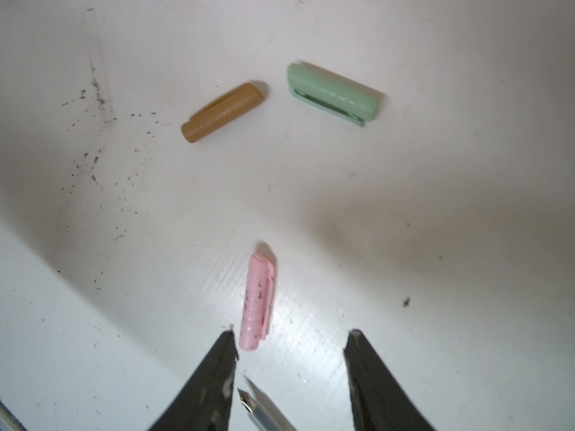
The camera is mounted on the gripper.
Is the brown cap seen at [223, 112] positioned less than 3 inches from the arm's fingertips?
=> No
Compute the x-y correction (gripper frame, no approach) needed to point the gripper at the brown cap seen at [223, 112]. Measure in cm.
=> Move the gripper 4.1 centimetres to the left and 6.5 centimetres up.
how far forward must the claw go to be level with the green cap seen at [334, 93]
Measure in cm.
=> Around 9.4 centimetres to go.
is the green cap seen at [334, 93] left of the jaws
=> No
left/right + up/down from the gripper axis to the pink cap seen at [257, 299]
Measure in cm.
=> The sideways and vertical offset from the gripper's axis to the pink cap seen at [257, 299] is 2.0 centimetres to the left and 3.9 centimetres down.
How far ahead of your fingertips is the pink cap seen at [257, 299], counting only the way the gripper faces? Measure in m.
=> Around 0.059 metres forward.
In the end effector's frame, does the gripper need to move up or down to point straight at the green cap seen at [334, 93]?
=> Shift up.
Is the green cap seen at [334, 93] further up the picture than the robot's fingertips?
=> Yes.
